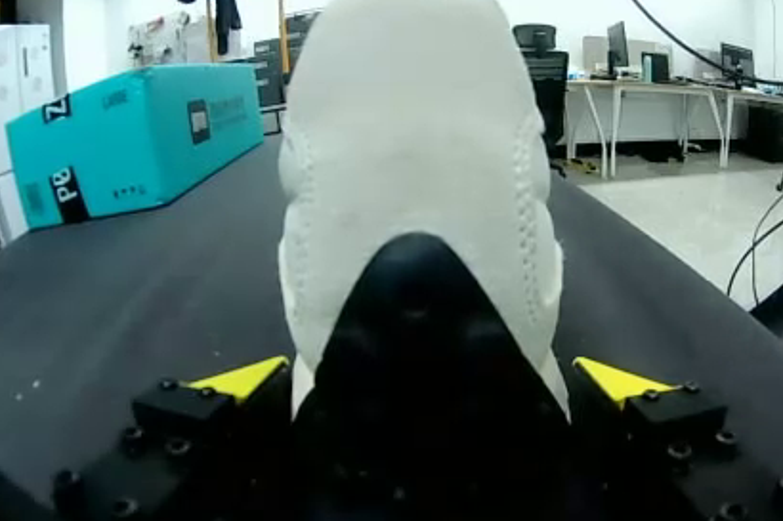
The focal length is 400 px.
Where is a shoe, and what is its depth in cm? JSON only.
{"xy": [413, 125], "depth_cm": 6.5}
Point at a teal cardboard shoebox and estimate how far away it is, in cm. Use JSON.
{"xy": [125, 144], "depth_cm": 34.2}
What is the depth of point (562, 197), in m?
0.311
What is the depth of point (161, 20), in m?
2.671
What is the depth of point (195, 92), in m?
0.449
